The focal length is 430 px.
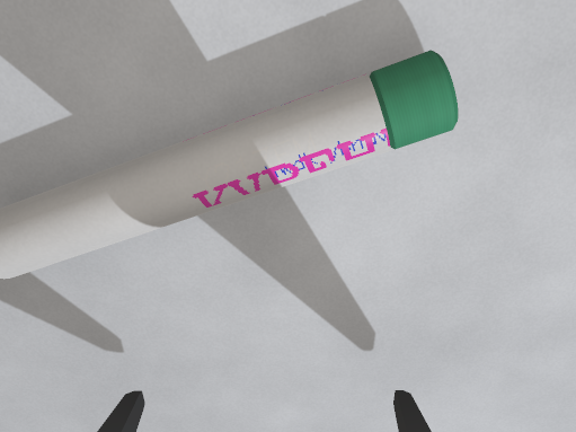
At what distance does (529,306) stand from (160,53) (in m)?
0.120

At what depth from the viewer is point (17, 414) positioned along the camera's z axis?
152 millimetres

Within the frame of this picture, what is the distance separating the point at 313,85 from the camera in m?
0.096

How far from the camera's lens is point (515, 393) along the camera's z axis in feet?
0.465

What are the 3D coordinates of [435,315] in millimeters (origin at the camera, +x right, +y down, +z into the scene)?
(44, 30, 126)

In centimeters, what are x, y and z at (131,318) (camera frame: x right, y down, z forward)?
(-4.6, 3.1, 13.0)

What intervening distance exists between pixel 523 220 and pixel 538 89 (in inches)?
1.34

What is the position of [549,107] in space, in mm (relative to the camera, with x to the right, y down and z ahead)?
(60, -25, 96)

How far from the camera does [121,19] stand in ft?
0.298

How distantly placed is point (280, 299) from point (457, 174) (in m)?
0.059

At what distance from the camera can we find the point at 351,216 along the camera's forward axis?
111mm

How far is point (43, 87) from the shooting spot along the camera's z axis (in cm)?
9.8

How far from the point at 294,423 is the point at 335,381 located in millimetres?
25

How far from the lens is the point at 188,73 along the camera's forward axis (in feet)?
0.313

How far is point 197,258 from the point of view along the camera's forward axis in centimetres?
11.9

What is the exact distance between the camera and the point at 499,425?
0.492 ft
